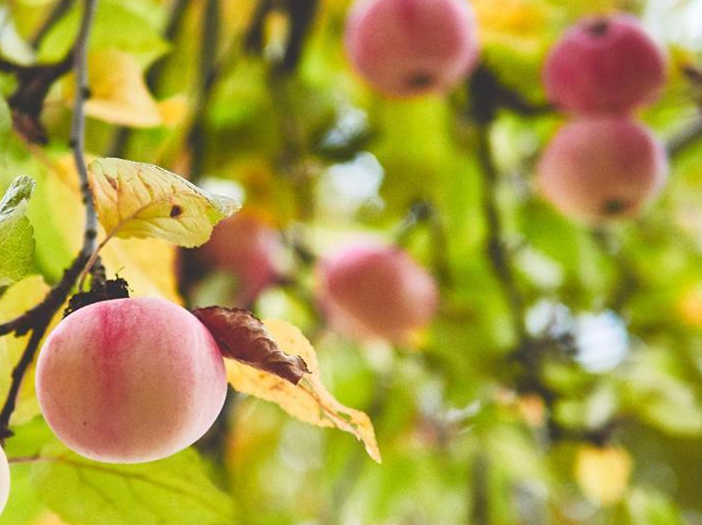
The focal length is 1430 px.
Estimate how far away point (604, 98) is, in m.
0.82
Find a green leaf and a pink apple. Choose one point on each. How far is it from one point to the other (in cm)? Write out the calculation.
Green leaf: at (133, 495), depth ≈ 55.9 cm
Pink apple: at (130, 379), depth ≈ 46.0 cm
Offset across the image ≈ 5.4 cm
Depth offset = 55.9 - 46.0 = 9.9 cm
Distance = √(offset across the image² + depth offset²) = √(5.4² + 9.9²) = 11.3 cm
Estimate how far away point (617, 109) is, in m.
0.83
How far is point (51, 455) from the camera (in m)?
0.56
